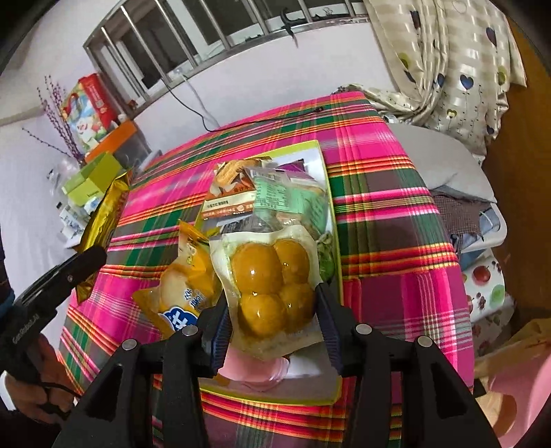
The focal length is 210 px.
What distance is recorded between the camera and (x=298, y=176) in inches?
8.24

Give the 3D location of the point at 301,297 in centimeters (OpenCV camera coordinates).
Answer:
(1.4, 3.2, 10.4)

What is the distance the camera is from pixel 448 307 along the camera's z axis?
11.6 centimetres

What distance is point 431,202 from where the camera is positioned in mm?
177

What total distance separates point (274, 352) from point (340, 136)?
1.053 feet

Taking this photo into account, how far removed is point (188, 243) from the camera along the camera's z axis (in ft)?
0.489

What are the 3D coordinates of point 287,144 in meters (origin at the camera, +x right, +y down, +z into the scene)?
(0.022, -0.155, 0.346)

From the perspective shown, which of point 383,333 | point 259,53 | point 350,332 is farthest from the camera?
point 259,53

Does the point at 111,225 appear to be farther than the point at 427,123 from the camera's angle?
No

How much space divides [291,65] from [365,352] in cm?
73.6

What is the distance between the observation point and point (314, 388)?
12.1 cm

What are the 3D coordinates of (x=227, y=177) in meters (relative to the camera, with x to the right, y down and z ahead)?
(-0.055, -0.065, 0.235)

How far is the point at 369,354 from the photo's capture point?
61mm

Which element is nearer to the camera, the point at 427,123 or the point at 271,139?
the point at 271,139

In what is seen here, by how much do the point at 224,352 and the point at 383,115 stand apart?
728 millimetres

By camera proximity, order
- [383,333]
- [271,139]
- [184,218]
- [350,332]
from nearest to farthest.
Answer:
[350,332]
[383,333]
[184,218]
[271,139]

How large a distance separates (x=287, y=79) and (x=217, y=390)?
0.764 meters

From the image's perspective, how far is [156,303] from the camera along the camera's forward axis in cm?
13.5

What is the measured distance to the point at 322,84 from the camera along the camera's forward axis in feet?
1.813

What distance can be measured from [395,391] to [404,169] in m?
0.235

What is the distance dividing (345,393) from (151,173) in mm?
718

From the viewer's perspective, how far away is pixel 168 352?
0.062 metres

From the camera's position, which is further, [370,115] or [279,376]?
[370,115]
